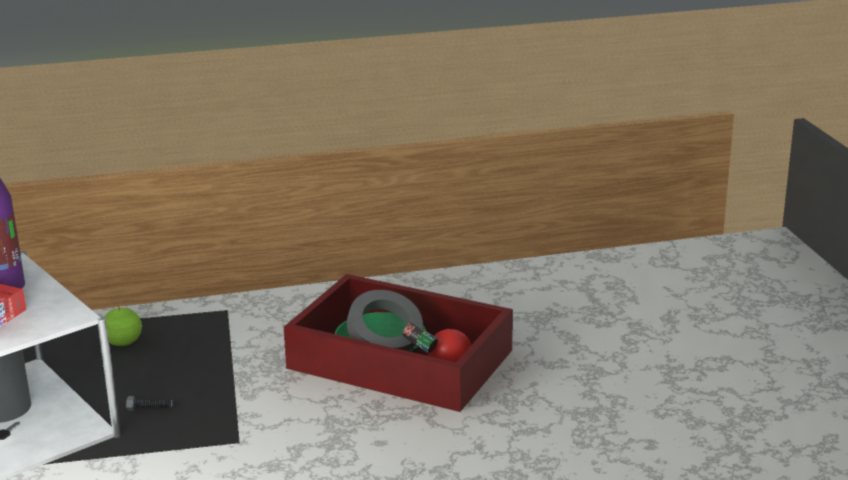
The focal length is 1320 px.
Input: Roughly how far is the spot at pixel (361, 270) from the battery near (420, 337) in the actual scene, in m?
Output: 0.69 metres
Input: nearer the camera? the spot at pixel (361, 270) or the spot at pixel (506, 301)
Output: the spot at pixel (506, 301)
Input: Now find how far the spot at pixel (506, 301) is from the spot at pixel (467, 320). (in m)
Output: 0.17 metres
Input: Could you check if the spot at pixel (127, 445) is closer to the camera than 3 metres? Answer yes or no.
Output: yes
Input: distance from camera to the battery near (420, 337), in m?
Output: 2.00 metres
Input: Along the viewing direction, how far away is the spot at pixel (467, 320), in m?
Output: 2.11 metres
